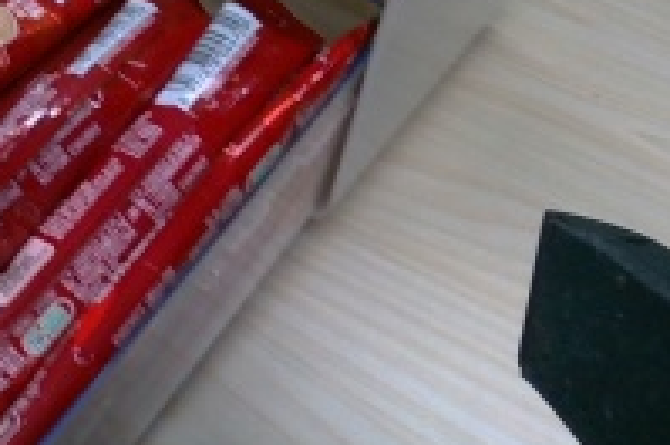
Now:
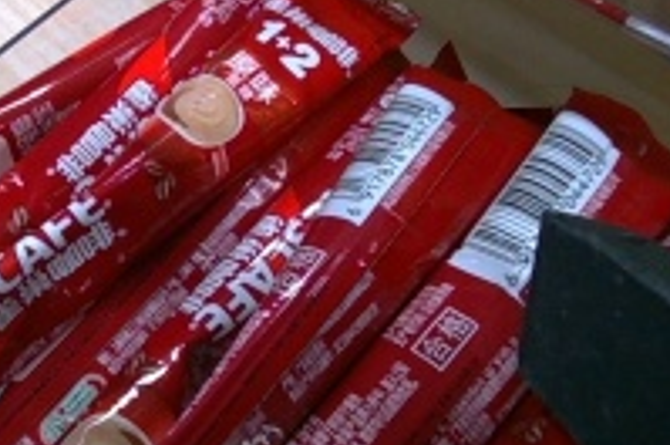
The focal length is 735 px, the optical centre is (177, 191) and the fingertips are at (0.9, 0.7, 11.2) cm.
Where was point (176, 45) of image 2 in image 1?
out of view
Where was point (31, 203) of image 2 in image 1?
out of view
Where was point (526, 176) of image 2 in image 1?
[201, 43]
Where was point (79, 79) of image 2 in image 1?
out of view
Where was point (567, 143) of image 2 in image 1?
[226, 20]
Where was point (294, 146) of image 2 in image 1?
[63, 48]
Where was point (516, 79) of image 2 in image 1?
out of view
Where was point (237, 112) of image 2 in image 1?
[13, 25]
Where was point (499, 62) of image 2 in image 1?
out of view
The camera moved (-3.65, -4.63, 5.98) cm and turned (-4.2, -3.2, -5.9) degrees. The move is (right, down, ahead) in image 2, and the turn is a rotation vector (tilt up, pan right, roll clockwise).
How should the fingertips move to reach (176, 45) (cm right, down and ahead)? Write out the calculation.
Same point in image 1: out of view, so can't triangulate
Depth by eye ≈ 13.9 cm
Right of the camera = (x - centre x) × depth / focal length = (176 - 177) × 13.9 / 735 = 0.0 cm
Down from the camera = (y - centre y) × depth / focal length = (45 - 191) × 13.9 / 735 = -2.8 cm
Offset = (right, down, depth) - fingertips = (0.0, -2.8, 13.9) - (0.9, 0.7, 11.2) = (-0.9, -3.5, 2.7) cm
Would the fingertips close on that exact spot? no
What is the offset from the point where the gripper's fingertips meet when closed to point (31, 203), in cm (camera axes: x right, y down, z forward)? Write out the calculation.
Same point in image 1: out of view, so can't triangulate
Depth by eye ≈ 12.5 cm
Right of the camera = (x - centre x) × depth / focal length = (31 - 177) × 12.5 / 735 = -2.5 cm
Down from the camera = (y - centre y) × depth / focal length = (203 - 191) × 12.5 / 735 = 0.2 cm
Offset = (right, down, depth) - fingertips = (-2.5, 0.2, 12.5) - (0.9, 0.7, 11.2) = (-3.4, -0.5, 1.3) cm
Would the fingertips close on that exact spot? maybe
